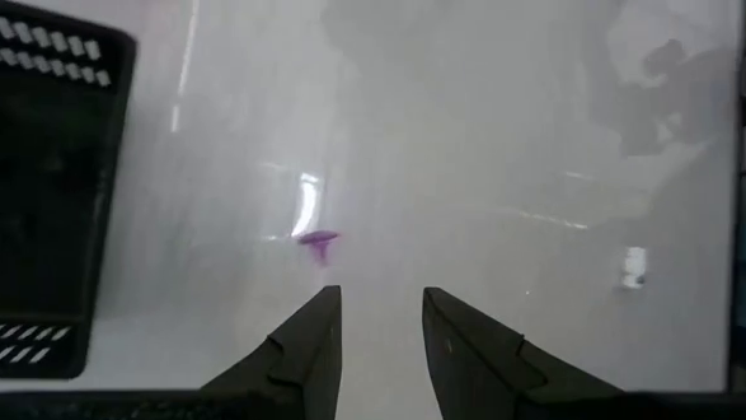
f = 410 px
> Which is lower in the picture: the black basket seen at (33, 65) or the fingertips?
the fingertips
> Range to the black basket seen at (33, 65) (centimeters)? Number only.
20.6
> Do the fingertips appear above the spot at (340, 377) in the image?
yes
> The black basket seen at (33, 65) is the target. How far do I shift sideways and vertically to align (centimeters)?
left: 16.9 / up: 6.5
